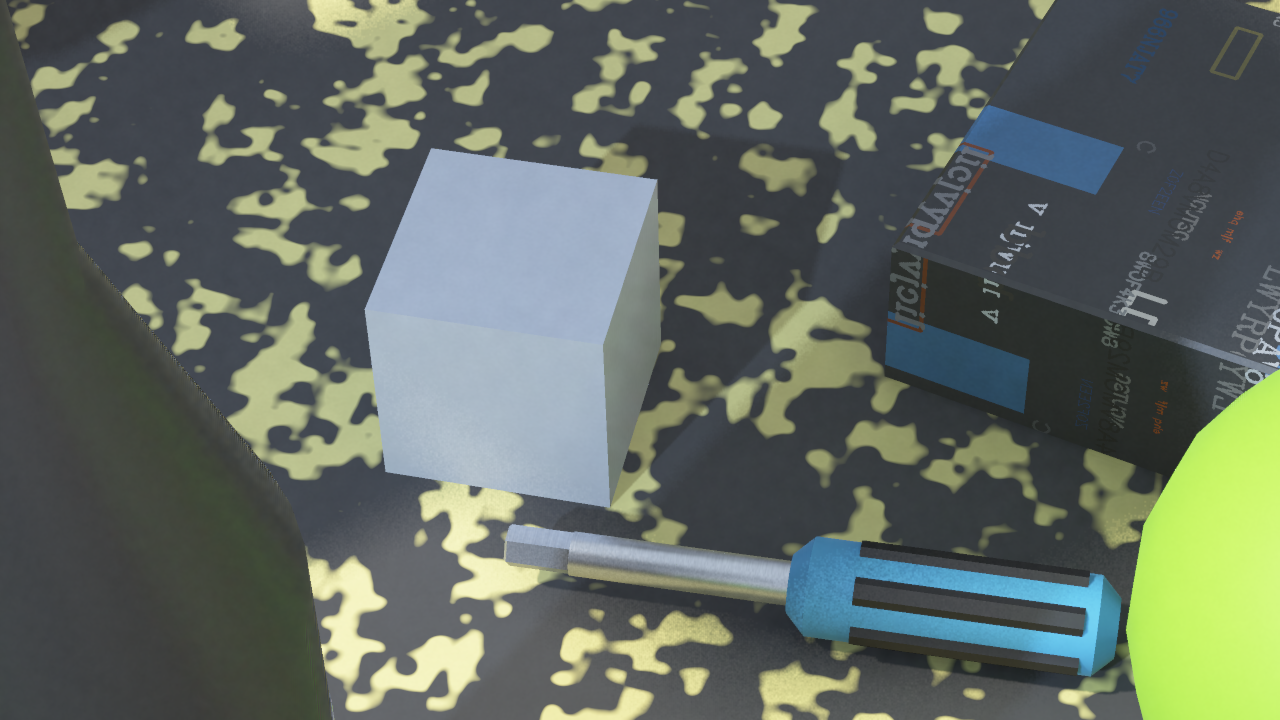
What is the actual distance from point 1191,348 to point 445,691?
0.402 feet

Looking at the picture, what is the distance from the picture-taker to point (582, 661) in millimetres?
430

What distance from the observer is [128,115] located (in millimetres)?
518

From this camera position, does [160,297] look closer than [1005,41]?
Yes

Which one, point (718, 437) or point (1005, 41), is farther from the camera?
point (1005, 41)

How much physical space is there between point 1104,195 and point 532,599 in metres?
0.110

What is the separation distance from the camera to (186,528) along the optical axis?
0.243 metres

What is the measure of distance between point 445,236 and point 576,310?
0.026 meters

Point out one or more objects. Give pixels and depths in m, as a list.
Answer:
- cube (517, 326): 0.427 m

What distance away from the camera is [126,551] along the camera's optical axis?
0.237 m

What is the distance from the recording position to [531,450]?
0.445m

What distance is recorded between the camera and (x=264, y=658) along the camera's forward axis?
252 mm

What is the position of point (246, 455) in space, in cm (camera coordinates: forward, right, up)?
(26.1, -3.6, -0.9)

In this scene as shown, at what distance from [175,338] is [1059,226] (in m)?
0.147

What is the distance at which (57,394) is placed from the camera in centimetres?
22.9

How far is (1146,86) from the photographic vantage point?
0.470 meters

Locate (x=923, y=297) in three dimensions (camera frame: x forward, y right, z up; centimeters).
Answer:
(45.1, 4.5, 1.0)
